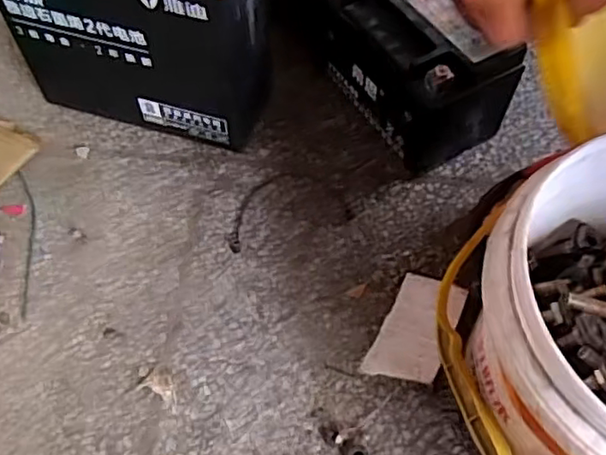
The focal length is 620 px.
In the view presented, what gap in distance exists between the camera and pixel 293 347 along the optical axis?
41.6 cm

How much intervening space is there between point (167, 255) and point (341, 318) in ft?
0.444

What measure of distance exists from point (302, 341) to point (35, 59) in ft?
0.991

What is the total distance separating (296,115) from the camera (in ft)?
1.714

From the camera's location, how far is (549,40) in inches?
11.62

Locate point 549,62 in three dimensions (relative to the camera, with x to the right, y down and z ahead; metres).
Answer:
(0.119, -0.080, 0.300)

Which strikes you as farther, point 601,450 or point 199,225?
point 199,225

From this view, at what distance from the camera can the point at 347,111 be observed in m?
0.525

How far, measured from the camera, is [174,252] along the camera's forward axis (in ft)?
1.487

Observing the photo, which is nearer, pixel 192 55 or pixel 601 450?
pixel 601 450

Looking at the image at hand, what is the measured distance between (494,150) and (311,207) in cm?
15.9

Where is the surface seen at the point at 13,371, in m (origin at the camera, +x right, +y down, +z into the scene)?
(-0.192, 0.096, 0.407)

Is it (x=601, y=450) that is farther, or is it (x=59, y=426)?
(x=59, y=426)

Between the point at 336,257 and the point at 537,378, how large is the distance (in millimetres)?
217

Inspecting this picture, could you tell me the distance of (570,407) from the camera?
0.794 ft

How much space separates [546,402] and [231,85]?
1.038 feet

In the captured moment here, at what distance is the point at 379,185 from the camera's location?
1.595ft

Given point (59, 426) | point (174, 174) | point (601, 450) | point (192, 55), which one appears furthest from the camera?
point (174, 174)

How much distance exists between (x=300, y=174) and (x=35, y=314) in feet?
0.718

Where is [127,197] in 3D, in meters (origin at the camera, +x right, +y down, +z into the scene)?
(-0.137, -0.023, 0.478)

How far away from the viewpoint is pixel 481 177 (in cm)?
48.9

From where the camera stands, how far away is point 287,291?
438 millimetres

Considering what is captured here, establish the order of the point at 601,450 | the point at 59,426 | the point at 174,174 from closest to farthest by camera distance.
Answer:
the point at 601,450, the point at 59,426, the point at 174,174
